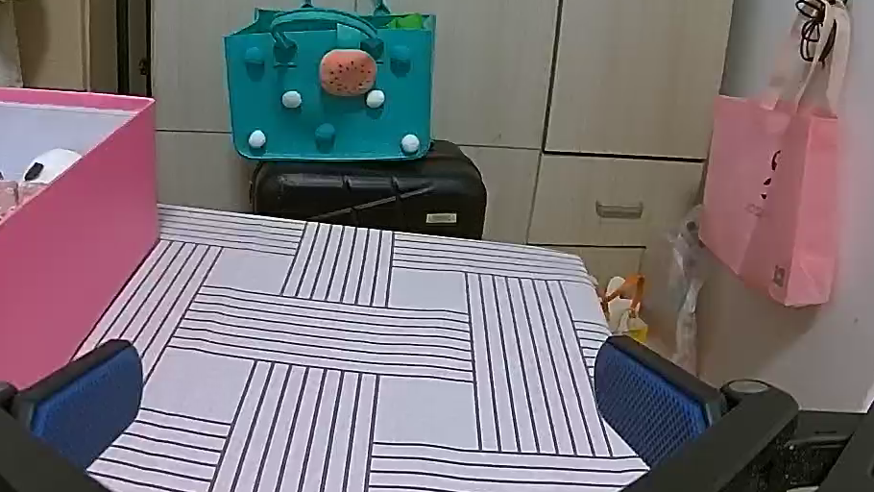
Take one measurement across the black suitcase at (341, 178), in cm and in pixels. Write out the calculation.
Actual size ≈ 34.1 cm
Edge pixels: (254, 170), (486, 193)
Size in pixels = √((486 − 254)² + (193 − 170)²) = 233 px
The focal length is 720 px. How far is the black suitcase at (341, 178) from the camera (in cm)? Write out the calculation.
Depth = focal length × actual size / size in pixels = 720 × 34.1 / 233 = 105.4 cm
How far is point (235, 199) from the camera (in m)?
1.26
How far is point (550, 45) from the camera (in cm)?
118.0
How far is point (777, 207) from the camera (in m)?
0.87
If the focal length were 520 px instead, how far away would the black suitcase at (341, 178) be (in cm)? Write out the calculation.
Depth = focal length × actual size / size in pixels = 520 × 34.1 / 233 = 76.1 cm
